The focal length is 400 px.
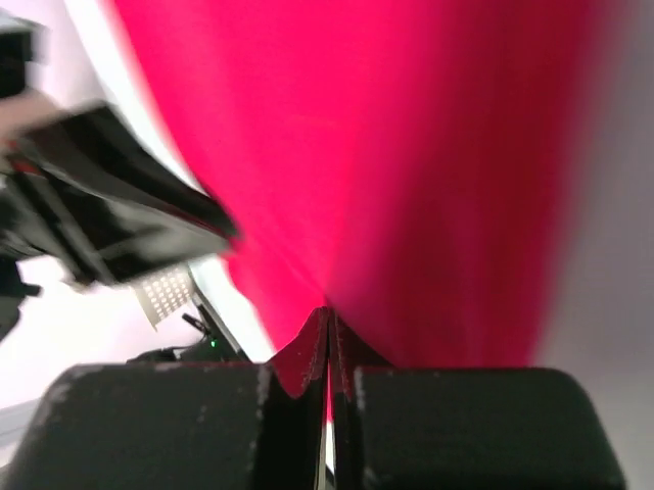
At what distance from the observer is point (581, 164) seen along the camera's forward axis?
2.86 inches

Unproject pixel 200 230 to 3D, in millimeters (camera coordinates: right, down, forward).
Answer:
(-73, -10, 221)

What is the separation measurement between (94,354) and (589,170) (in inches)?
38.76

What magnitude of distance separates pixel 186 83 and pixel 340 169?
0.346 ft

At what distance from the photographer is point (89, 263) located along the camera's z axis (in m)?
0.245

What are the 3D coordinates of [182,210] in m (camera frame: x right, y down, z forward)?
(-0.084, -0.021, 0.225)

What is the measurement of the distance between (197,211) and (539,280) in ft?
0.616

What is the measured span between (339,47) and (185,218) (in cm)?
14.7

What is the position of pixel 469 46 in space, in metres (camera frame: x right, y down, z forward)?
(0.027, -0.039, 0.077)

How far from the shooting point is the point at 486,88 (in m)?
0.078

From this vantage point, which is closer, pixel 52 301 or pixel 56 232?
pixel 56 232

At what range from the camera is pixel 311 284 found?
172 millimetres

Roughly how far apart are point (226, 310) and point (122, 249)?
0.290m

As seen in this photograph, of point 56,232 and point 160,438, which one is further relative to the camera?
point 56,232

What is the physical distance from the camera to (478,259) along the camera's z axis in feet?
0.331

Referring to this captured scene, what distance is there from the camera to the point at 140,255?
0.238 m

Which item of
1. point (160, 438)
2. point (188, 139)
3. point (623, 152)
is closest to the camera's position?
point (160, 438)

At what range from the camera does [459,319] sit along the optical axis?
116mm

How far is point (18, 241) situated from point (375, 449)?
30.7cm

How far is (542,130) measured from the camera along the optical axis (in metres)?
0.075

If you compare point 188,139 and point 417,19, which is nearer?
point 417,19

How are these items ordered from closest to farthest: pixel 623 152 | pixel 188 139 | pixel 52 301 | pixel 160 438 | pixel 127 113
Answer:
pixel 160 438 → pixel 623 152 → pixel 188 139 → pixel 127 113 → pixel 52 301

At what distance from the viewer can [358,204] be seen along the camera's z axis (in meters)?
0.126
